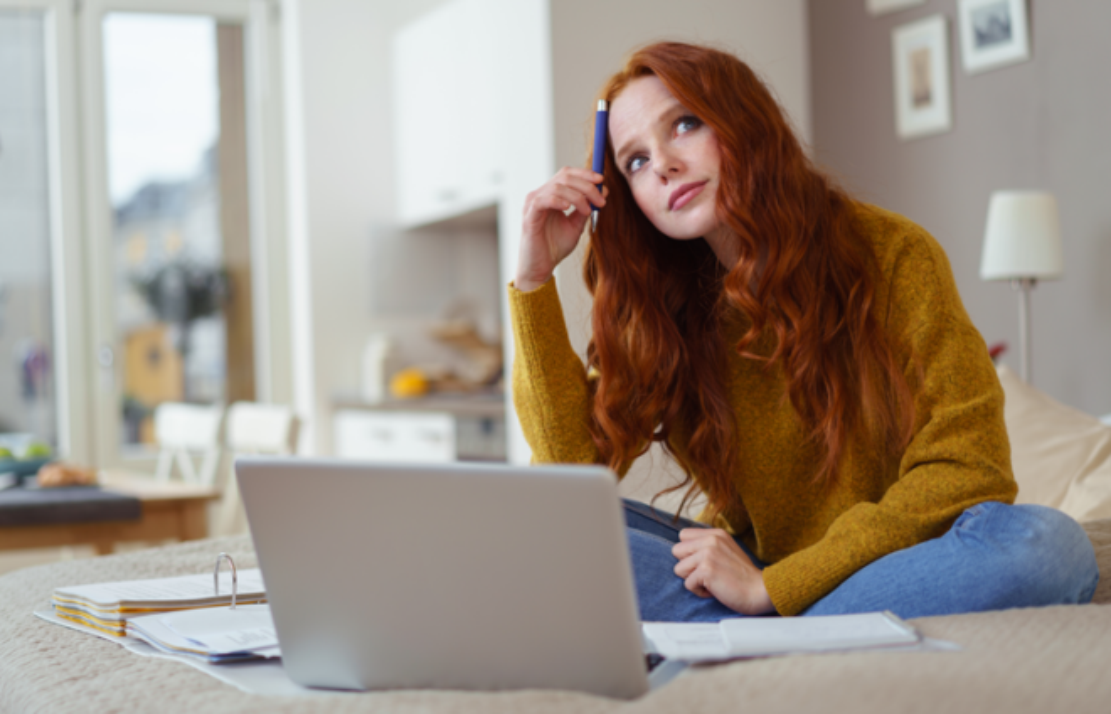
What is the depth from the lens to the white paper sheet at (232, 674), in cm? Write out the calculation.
Edges: (35, 615), (354, 696)
True size parallel to the image plane ≈ 26.7 cm
Size in the image = sqrt((354 - 35)^2 + (696 - 615)^2) = 329 px
Focal length ≈ 1080 px
Distance from the camera = focal length * true size / size in the image = 1080 * 26.7 / 329 = 87.6 cm
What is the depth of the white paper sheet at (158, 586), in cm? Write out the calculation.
Edges: (54, 598), (263, 582)
True size parallel to the image plane ≈ 22.0 cm
Size in the image = sqrt((263 - 54)^2 + (598 - 582)^2) = 210 px
Distance from the camera = focal length * true size / size in the image = 1080 * 22.0 / 210 = 113.1 cm
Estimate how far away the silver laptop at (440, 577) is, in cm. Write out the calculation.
Edges: (258, 566), (632, 577)
True size parallel to the image plane ≈ 25.6 cm
Size in the image = sqrt((632 - 258)^2 + (577 - 566)^2) = 374 px
Distance from the camera = focal length * true size / size in the image = 1080 * 25.6 / 374 = 73.9 cm
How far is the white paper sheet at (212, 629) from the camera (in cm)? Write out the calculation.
Edges: (164, 624), (271, 615)
True size parallel to the image plane ≈ 9.9 cm
Size in the image = sqrt((271 - 164)^2 + (624 - 615)^2) = 107 px
Distance from the camera = focal length * true size / size in the image = 1080 * 9.9 / 107 = 99.9 cm
